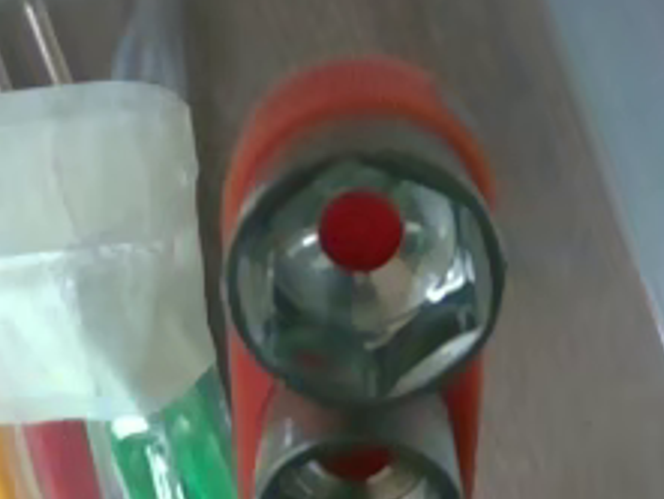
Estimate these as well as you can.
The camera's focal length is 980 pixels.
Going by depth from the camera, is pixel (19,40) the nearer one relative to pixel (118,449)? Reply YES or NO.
NO
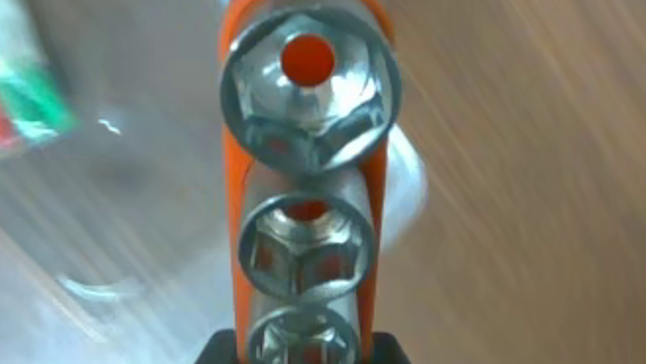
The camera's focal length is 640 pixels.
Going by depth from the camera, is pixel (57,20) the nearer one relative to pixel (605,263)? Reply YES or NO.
YES
